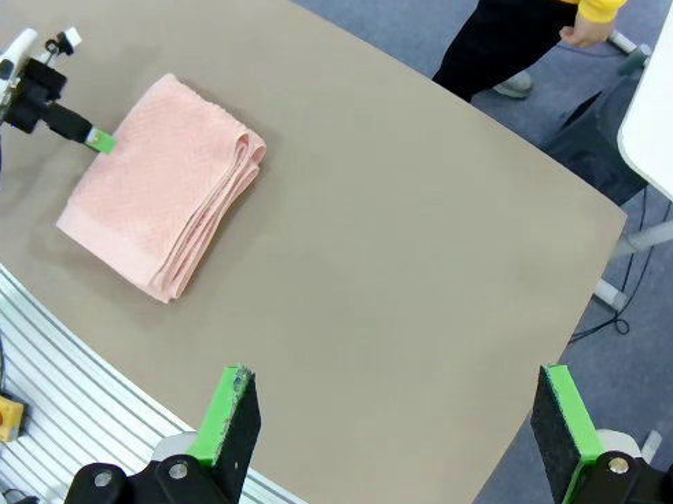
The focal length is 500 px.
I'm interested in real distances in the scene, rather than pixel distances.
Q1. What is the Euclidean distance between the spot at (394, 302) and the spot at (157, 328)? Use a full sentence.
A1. Measured in 3D, the distance from the spot at (394, 302) to the spot at (157, 328) is 32.5 centimetres.

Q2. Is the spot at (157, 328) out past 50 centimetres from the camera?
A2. yes

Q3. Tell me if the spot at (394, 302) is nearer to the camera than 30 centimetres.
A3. no

